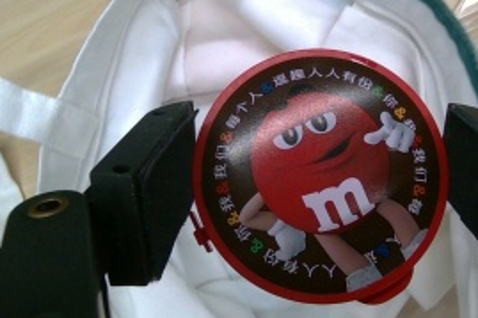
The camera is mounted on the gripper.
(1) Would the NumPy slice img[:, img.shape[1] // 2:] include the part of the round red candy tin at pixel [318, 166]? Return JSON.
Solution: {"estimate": "yes"}
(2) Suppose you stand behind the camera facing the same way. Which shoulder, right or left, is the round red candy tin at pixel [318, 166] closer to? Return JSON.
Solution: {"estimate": "right"}
